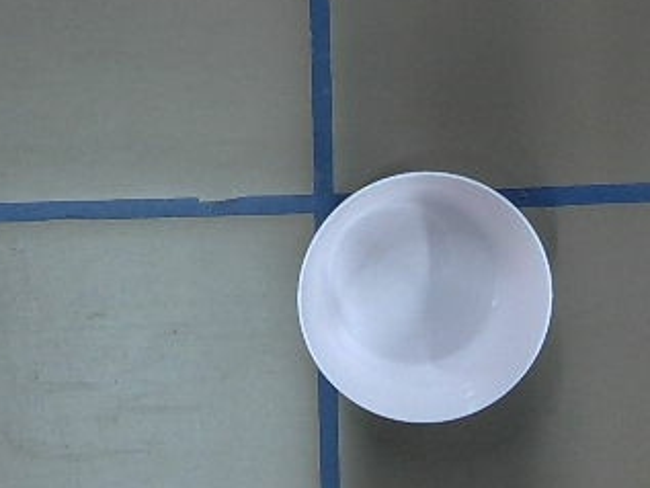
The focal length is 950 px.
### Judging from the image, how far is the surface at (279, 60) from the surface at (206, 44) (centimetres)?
roughly 3.8 centimetres

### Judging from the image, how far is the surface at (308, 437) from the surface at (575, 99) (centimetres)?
roughly 22.2 centimetres

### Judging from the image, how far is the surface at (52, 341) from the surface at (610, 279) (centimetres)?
roughly 29.0 centimetres

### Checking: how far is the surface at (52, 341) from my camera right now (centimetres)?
roughly 49.2 centimetres

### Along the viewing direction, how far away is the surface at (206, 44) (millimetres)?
roughly 473 millimetres

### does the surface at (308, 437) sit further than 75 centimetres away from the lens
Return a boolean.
false

